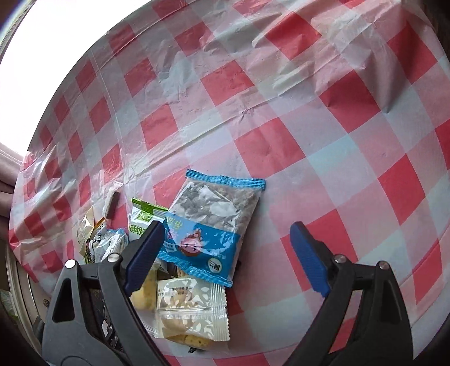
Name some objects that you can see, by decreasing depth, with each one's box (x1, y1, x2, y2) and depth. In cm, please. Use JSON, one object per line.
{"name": "green snack packet", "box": [129, 198, 168, 273], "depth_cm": 16.3}
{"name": "white blue snack packet", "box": [93, 228, 129, 263], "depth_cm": 15.6}
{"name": "blue snack bag", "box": [158, 169, 266, 287], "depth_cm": 13.5}
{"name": "yellow packaged bread", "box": [130, 270, 157, 311], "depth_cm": 11.6}

